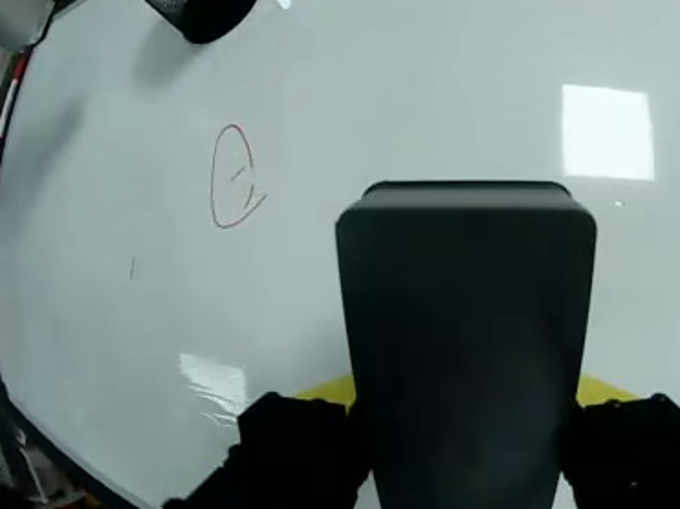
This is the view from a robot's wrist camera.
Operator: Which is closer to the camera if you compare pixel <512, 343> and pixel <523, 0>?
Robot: pixel <512, 343>
